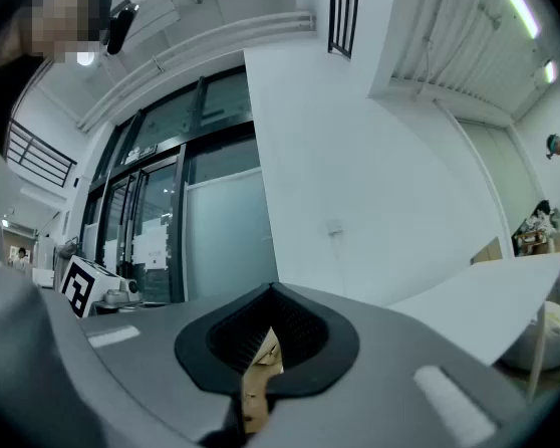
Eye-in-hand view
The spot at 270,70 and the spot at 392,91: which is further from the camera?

spot at 270,70

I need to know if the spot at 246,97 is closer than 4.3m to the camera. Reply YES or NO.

YES

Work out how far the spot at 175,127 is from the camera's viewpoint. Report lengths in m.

1.81

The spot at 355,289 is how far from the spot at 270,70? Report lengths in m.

2.42

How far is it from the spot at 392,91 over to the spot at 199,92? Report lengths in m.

2.89

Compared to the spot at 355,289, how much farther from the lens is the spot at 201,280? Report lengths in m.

0.43

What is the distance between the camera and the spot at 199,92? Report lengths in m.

1.87

